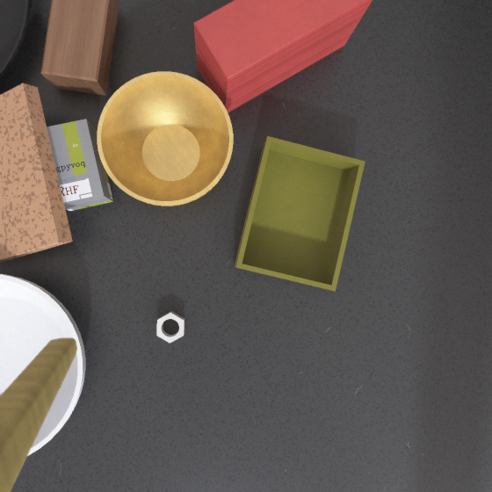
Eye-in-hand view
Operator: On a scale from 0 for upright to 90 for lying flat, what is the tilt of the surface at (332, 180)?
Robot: 90°.
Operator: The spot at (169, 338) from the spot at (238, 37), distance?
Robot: 20.9 centimeters.
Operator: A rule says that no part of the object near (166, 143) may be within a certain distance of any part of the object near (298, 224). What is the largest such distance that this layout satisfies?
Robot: 2.4 centimeters.
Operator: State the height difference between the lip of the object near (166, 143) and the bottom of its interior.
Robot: 4.1 centimeters.
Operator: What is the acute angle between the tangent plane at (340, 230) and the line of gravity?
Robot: 2°.
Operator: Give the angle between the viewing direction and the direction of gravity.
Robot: 5°.
